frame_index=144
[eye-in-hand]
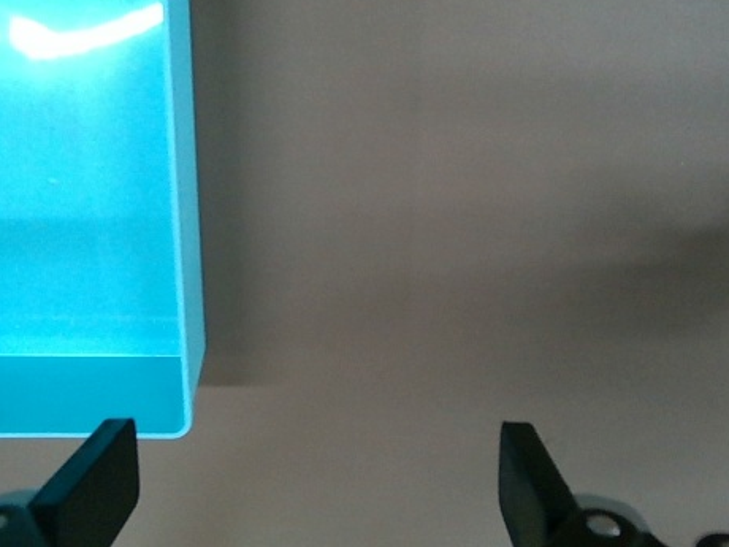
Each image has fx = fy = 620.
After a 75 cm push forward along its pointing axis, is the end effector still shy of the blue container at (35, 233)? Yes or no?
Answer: No.
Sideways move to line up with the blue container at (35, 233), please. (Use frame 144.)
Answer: 24.7 cm left.
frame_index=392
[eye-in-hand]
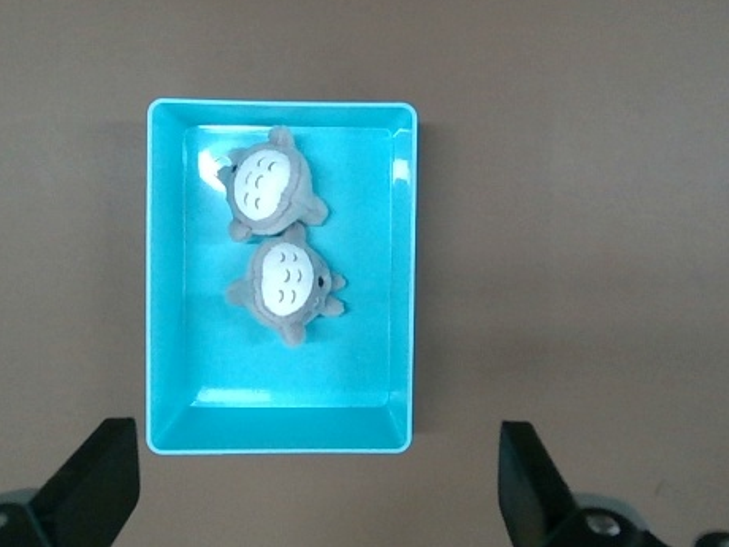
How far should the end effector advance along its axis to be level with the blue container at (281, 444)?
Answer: 39.2 cm.
